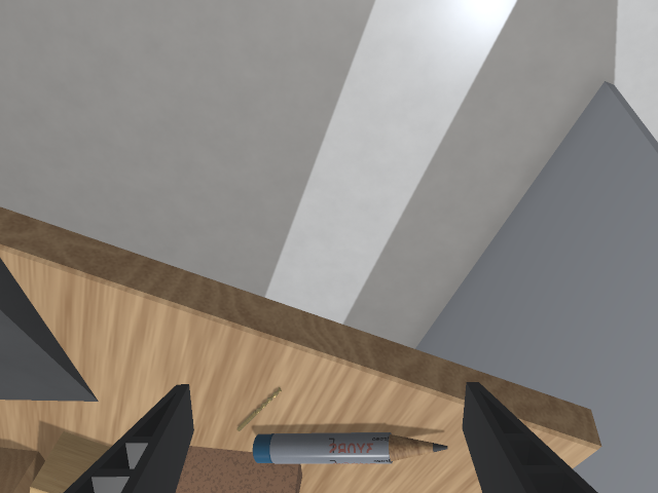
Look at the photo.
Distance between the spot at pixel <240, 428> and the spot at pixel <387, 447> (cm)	9.9
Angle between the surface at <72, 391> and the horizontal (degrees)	10
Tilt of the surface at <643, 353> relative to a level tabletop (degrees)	90
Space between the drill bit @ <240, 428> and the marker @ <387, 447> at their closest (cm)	1.0
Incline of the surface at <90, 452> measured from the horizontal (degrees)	90
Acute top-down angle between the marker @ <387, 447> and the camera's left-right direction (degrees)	14
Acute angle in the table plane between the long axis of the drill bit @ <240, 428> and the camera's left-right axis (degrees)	58
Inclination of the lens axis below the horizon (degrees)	51
